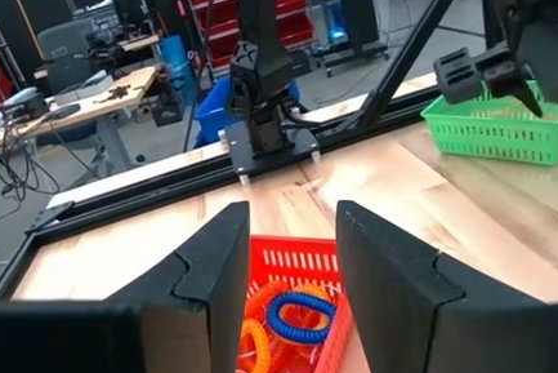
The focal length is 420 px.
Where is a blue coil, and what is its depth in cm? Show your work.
Pixel: (298, 334)
Opposite edges: (291, 340), (307, 294)
Span in pixels = √((307 − 291)² + (340 − 294)²) = 49 px
True span ≈ 3.6 cm
Distance from the camera = focal length × true span ÷ span in pixels = 420 × 3.6 ÷ 49 = 30.9 cm
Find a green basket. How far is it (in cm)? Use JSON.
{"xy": [483, 127], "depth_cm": 45.5}
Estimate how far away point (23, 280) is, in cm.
52.2
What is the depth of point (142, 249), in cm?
51.2
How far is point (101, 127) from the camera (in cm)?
205.3
